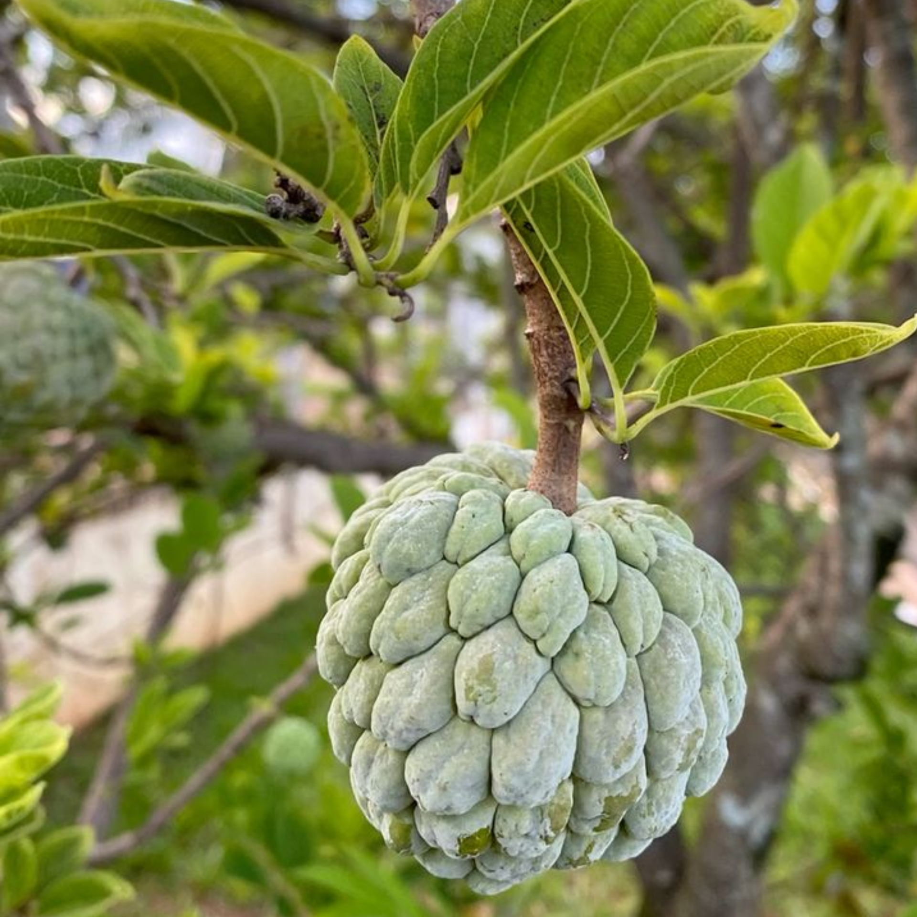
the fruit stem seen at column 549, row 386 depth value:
0.246 m
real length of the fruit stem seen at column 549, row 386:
0.056 m
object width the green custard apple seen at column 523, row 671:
0.080 m
